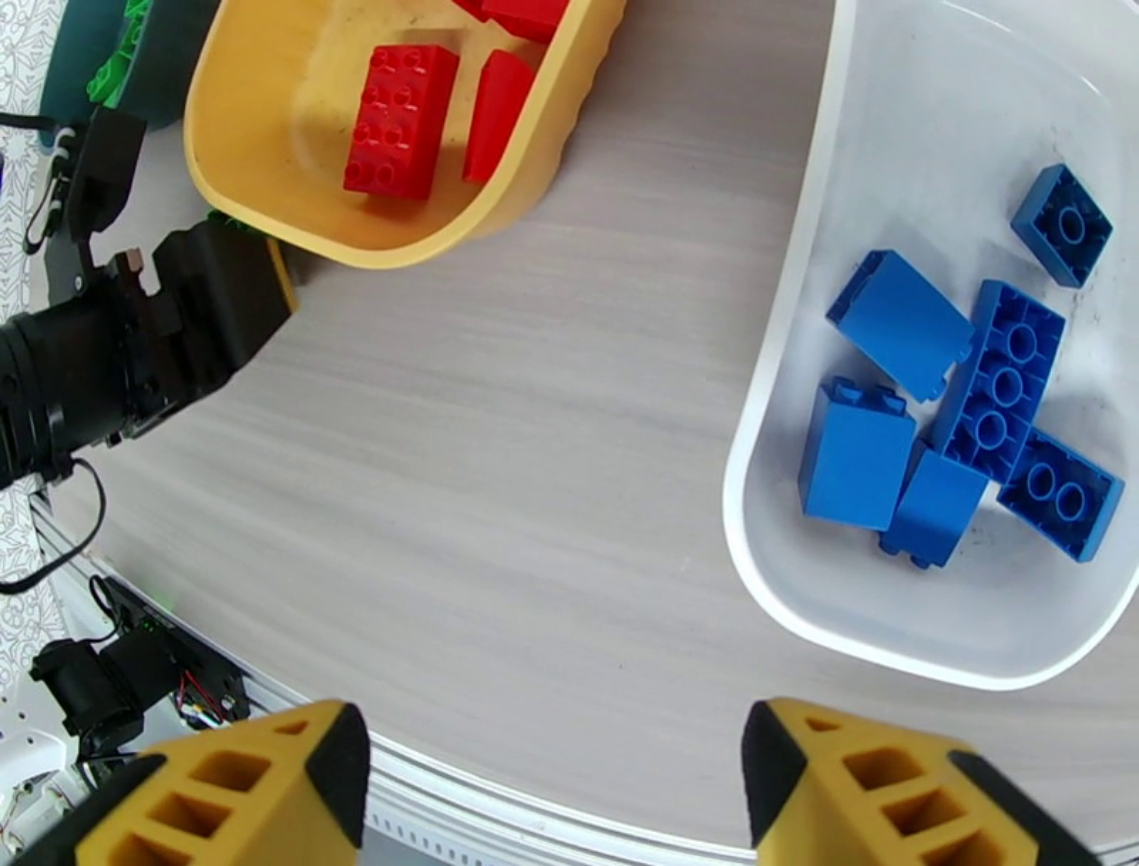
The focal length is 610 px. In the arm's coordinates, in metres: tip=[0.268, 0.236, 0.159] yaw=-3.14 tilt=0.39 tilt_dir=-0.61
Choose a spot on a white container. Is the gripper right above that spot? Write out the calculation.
White container: pixel (951, 100)
Going straight down, the gripper lands at: (696, 475)
Gap right in the image ≈ 0.097 m
Gap up in the image ≈ 0.149 m
Image right, in the arm's axes = (cos(yaw), sin(yaw)) = (cos(-3.14), sin(-3.14)) = (-1.000, -0.002)
Image up, in the arm's axes = (-sin(yaw), cos(yaw)) = (0.002, -1.000)
Move = gap right × image right + gap up × image up = 0.097 × (-1.000, -0.002) + 0.149 × (0.002, -1.000) = (-0.097, -0.149) m
Target = tip + move = (0.268, 0.236) + (-0.097, -0.149) = (0.171, 0.087) m
Length of the move = √((-0.097)² + (-0.149)²) = 0.178 m
Lined up (within 0.02 m)? 0.178 ≥ 0.02, so no
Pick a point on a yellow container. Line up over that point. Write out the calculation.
Yellow container: pixel (282, 67)
Going straight down, the gripper lands at: (696, 475)
Gap right in the image ≈ -0.178 m
Gap up in the image ≈ 0.182 m
Image right, in the arm's axes = (cos(yaw), sin(yaw)) = (cos(-3.14), sin(-3.14)) = (-1.000, -0.002)
Image up, in the arm's axes = (-sin(yaw), cos(yaw)) = (0.002, -1.000)
Move = gap right × image right + gap up × image up = -0.178 × (-1.000, -0.002) + 0.182 × (0.002, -1.000) = (0.178, -0.182) m
Target = tip + move = (0.268, 0.236) + (0.178, -0.182) = (0.446, 0.054) m
Length of the move = √(0.178² + (-0.182)²) = 0.255 m
Lined up before moving (within 0.02 m)? 0.255 ≥ 0.02, so no
